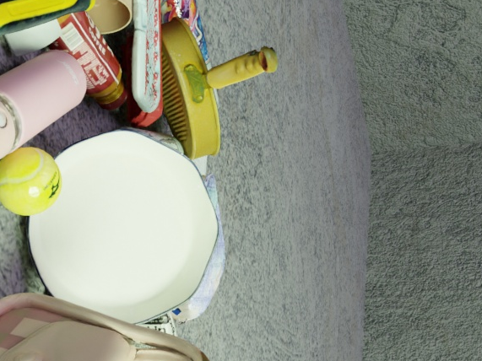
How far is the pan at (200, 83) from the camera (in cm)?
99.2
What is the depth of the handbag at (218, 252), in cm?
108.9
